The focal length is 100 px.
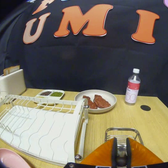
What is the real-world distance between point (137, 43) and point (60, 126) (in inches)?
23.67

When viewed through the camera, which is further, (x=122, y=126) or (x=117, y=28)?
(x=117, y=28)

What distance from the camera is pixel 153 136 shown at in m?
0.221

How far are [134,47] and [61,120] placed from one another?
22.06 inches

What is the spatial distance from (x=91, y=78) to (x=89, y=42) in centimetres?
25.1

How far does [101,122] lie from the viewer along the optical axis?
32.3cm

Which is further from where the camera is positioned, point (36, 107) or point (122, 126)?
point (36, 107)

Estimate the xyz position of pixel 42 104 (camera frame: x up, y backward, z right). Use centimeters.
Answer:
(-9.6, -44.3, -19.5)

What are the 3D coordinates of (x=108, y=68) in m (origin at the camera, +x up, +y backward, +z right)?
(0.104, -0.593, 0.142)

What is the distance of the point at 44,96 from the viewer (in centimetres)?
51.8

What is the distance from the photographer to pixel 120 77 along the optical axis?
590 mm

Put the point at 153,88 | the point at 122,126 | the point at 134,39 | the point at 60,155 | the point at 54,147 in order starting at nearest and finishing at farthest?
1. the point at 60,155
2. the point at 54,147
3. the point at 122,126
4. the point at 134,39
5. the point at 153,88

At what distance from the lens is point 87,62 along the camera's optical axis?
61.3 centimetres

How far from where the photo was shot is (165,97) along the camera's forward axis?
21.28 inches

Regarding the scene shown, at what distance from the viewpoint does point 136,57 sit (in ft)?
1.741

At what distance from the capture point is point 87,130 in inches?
11.55

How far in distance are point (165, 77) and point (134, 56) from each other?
26.8 centimetres

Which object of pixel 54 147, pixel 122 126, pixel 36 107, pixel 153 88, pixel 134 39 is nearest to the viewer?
pixel 54 147

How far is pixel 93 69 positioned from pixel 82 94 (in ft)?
0.627

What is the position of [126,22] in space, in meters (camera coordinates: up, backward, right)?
(0.436, -0.480, 0.202)

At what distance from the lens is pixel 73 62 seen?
24.98 inches

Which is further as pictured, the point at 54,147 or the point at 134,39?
the point at 134,39
